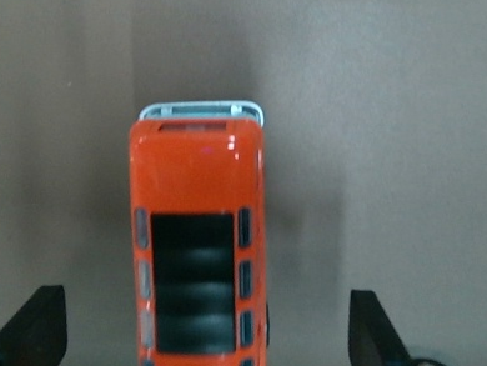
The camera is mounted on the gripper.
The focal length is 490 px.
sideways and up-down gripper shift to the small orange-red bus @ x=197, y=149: 0.3 cm left and 5.4 cm up
